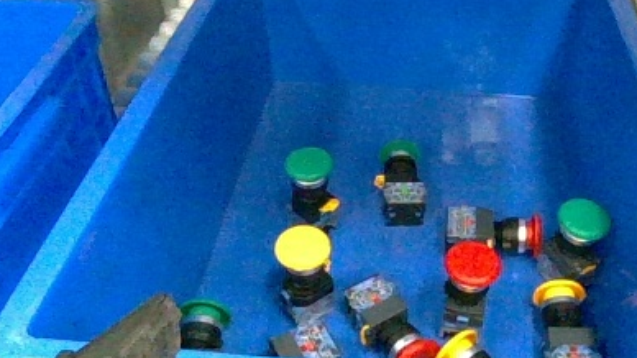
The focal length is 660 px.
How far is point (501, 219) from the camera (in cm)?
58.6
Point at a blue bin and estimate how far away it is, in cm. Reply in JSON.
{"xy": [503, 55], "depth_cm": 69.5}
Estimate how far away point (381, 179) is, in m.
0.605
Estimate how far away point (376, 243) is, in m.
0.557
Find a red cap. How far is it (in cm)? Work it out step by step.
Pixel: (473, 263)
Endpoints: (445, 266), (501, 266)
Size in pixels = 501 - 445 = 56 px
Real size ≈ 4.0 cm
Depth = focal length * real size / size in pixels = 660 * 4.0 / 56 = 47.1 cm
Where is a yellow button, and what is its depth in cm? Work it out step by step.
Pixel: (302, 247)
Endpoints: (274, 248), (330, 248)
Size in pixels = 330 - 274 = 56 px
Real size ≈ 4.0 cm
Depth = focal length * real size / size in pixels = 660 * 4.0 / 56 = 47.1 cm
